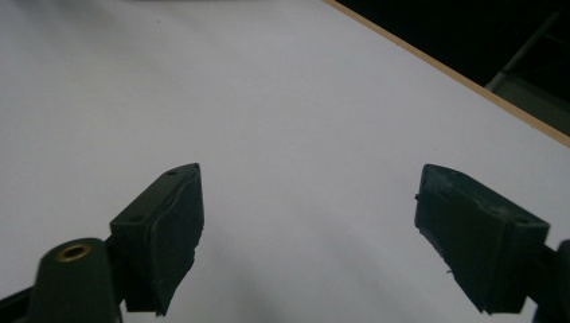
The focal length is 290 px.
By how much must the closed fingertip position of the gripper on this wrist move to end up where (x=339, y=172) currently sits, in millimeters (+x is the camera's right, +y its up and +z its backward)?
(30, -2, -96)

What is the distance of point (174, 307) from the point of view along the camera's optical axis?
125 mm

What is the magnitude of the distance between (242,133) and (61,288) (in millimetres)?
166

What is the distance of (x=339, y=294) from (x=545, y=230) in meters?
0.104

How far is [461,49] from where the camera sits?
150.5 centimetres

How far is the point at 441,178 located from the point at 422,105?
0.849 ft

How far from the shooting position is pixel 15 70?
198 mm

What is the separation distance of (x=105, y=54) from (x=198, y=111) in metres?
0.098

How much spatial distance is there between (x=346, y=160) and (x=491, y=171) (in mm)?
143

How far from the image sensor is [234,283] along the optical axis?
0.138 meters

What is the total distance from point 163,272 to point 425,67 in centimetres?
41.8

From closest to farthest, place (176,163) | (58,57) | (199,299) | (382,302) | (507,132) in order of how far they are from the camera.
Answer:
(199,299)
(382,302)
(176,163)
(58,57)
(507,132)

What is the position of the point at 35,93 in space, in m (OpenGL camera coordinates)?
(-0.162, 0.044, -0.188)

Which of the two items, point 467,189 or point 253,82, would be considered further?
point 253,82

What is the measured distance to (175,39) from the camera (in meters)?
0.279

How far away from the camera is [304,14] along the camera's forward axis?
0.419 meters

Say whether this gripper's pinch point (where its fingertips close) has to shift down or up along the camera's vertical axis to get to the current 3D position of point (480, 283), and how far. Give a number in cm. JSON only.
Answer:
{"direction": "down", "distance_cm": 2.3}

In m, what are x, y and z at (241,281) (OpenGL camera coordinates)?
(-0.021, -0.058, -0.140)

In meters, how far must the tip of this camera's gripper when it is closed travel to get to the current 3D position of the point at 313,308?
0.070

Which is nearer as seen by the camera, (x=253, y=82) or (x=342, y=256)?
(x=342, y=256)

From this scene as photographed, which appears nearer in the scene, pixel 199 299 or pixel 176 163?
pixel 199 299

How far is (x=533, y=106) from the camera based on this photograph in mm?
1360

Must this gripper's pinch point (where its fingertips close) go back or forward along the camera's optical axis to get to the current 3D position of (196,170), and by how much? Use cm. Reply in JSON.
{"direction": "back", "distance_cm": 1.8}

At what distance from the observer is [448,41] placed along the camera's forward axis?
153.5cm

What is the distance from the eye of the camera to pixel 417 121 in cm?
28.6

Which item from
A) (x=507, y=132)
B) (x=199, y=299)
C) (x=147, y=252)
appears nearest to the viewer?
(x=147, y=252)

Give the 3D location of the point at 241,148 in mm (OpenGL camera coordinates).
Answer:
(-30, 9, -201)
